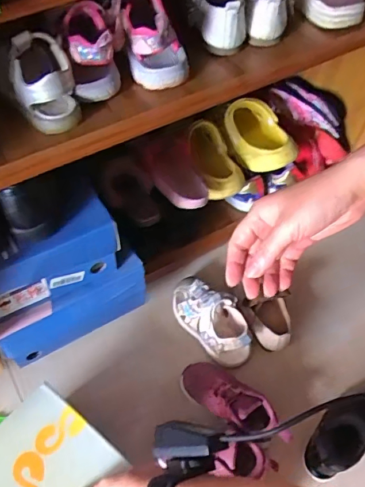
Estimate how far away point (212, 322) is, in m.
0.698
